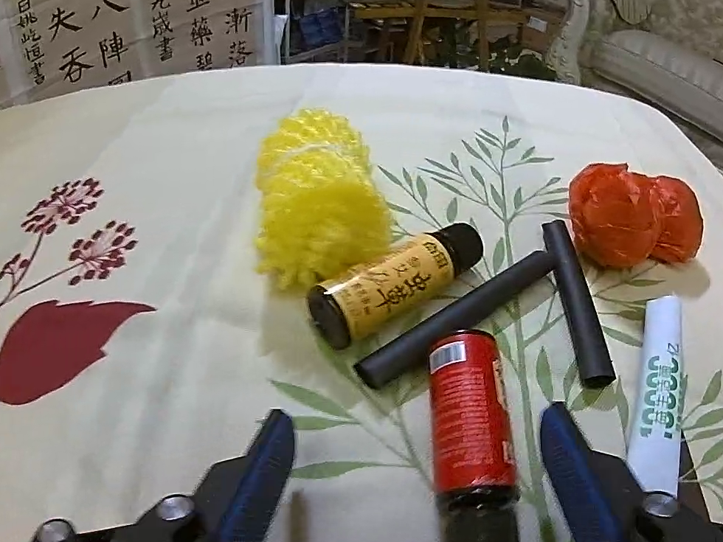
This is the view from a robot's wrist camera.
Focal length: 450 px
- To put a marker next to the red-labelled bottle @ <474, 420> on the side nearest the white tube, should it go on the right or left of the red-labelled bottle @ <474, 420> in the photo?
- right
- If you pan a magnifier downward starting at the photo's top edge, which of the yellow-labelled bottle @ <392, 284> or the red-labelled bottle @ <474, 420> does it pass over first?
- the yellow-labelled bottle
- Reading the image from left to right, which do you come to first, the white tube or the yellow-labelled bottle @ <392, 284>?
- the yellow-labelled bottle
